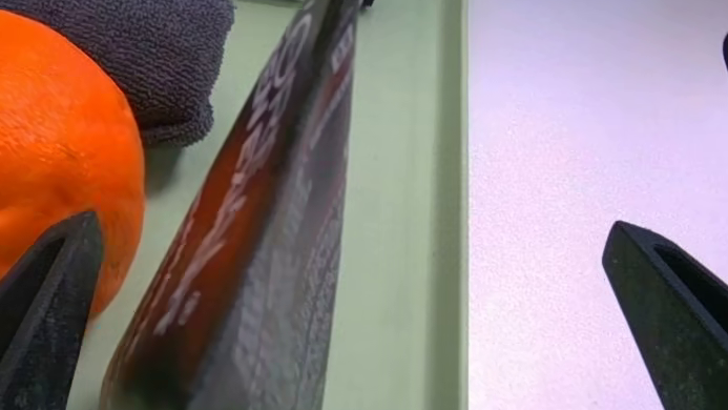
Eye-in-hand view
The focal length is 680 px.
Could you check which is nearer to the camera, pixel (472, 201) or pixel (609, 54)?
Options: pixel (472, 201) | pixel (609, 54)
pixel (472, 201)

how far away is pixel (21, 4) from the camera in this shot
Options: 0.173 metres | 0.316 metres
0.173 metres

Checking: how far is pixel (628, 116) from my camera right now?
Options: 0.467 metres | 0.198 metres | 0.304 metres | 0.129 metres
0.304 metres

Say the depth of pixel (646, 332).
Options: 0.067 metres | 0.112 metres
0.112 metres

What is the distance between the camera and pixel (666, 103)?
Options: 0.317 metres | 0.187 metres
0.317 metres

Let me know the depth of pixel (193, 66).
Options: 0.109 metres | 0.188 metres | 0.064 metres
0.188 metres

